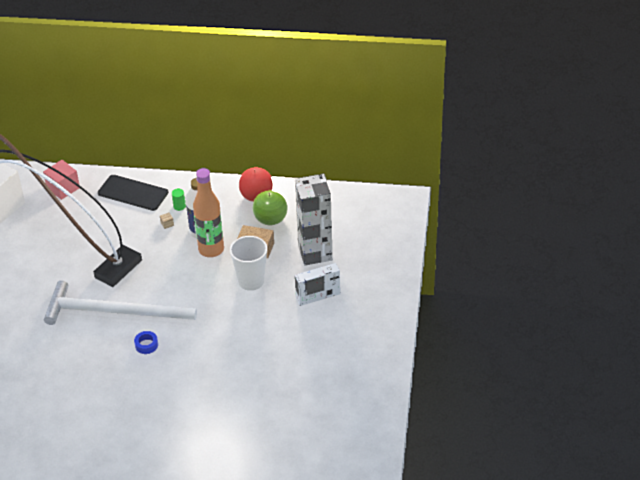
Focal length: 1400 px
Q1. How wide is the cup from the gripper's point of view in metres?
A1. A gripper closing on the cup needs an opening of about 0.07 m.

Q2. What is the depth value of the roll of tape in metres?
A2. From where the picture was taken, the roll of tape is about 3.01 m away.

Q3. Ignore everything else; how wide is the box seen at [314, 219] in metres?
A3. A gripper closing on the box seen at [314, 219] needs an opening of about 0.07 m.

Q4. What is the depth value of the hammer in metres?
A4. The distance from the camera to the hammer is 3.06 m.

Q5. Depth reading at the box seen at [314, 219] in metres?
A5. By my estimate, the box seen at [314, 219] is 3.07 m from the camera.

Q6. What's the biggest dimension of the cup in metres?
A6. Measured end to end, the cup is approximately 0.12 m.

